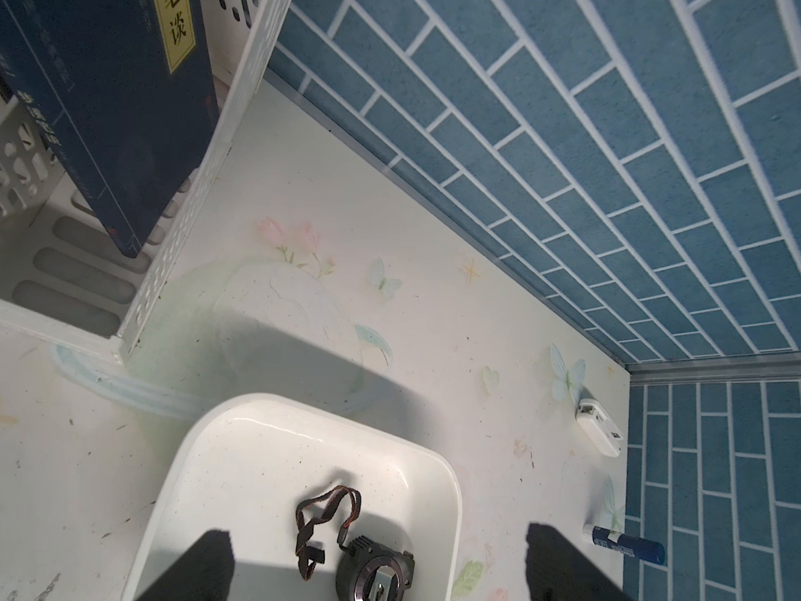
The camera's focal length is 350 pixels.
lateral correction for the strap - left 2 inches
gripper-frame vertical shift to the strap - down 8 inches
end effector to the strap axial - 5 inches
